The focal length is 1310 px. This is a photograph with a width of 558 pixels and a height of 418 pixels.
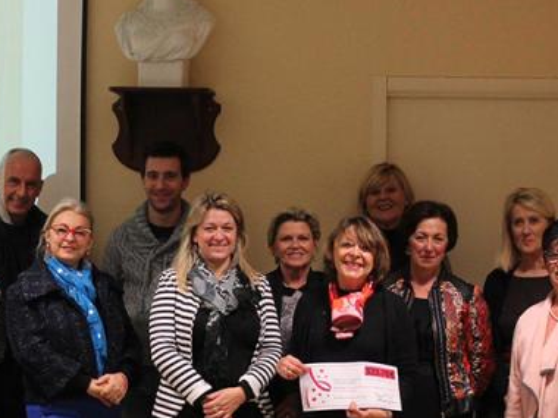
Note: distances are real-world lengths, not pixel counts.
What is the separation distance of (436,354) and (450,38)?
4.98 feet

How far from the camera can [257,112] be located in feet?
18.4

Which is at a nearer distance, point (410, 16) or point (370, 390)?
point (370, 390)

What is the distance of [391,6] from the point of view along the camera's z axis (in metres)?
5.53

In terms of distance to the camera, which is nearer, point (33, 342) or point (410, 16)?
point (33, 342)

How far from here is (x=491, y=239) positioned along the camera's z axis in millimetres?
5564

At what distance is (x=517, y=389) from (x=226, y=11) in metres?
2.09

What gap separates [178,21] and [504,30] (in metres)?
1.36

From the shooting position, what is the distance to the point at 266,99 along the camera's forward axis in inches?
220

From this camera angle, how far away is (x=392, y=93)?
5549 mm

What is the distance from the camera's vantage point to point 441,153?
558cm

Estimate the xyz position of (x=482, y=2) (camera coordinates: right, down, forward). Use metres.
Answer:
(0.85, -0.87, 5.50)

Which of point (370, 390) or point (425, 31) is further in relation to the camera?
point (425, 31)

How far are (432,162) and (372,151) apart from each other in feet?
0.88

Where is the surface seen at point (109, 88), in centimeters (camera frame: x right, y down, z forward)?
(-71, -51, 553)

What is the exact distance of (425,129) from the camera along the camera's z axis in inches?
220

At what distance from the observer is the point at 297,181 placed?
18.3ft

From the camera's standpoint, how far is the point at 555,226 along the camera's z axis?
4.40 metres

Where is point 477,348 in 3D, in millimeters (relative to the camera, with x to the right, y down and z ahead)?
(715, 501, 4697)

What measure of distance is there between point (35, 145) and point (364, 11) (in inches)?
59.2

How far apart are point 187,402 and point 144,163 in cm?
112
